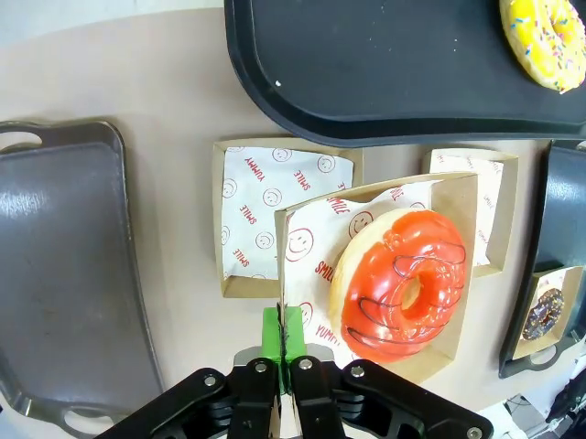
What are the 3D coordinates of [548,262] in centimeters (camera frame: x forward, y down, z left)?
(39.4, 5.8, -38.7)

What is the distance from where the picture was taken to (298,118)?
0.515 ft

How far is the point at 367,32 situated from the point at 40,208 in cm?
33.6

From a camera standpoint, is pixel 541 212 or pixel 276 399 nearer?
pixel 276 399

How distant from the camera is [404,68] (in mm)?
165

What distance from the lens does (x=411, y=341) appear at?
0.17m

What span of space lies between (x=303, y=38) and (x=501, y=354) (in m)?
0.52

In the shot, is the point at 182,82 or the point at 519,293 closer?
the point at 182,82

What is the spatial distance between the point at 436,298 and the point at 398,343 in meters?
0.03

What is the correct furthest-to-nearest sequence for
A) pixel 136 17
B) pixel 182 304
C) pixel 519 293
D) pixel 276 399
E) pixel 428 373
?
pixel 519 293 → pixel 182 304 → pixel 136 17 → pixel 428 373 → pixel 276 399

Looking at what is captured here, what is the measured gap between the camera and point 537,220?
361 millimetres

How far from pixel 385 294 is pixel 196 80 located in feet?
0.80

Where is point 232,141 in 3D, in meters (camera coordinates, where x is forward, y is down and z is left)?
(0.288, -0.074, 0.054)

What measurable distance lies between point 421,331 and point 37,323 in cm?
40.8

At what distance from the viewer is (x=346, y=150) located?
30.0 centimetres

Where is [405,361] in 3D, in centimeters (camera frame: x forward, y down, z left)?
(20.2, 9.3, -7.6)

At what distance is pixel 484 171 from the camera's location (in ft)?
1.12

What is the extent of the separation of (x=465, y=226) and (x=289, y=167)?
0.563 feet

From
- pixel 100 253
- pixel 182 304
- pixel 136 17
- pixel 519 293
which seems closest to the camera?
pixel 136 17

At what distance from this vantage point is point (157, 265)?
313 mm

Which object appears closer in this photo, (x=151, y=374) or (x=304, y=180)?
(x=304, y=180)

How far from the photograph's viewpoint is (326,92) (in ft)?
0.53

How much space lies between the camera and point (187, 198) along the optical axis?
0.30 metres
